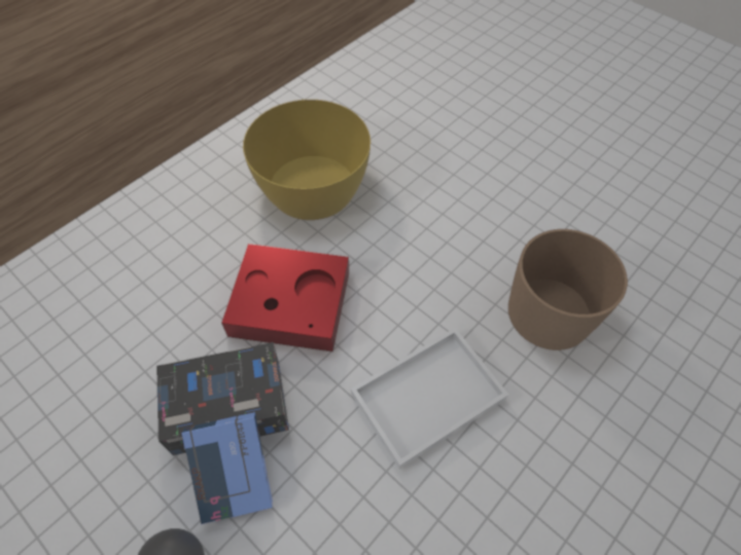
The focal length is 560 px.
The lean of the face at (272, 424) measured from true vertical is 0°.
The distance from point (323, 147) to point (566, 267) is 35.5 cm.
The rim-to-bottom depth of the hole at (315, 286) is 1.1 cm.
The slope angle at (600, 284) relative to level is 85°.
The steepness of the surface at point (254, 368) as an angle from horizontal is 0°.
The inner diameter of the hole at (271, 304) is 1.6 cm.
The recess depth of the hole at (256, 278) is 0.4 cm.
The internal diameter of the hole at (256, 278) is 2.5 cm.
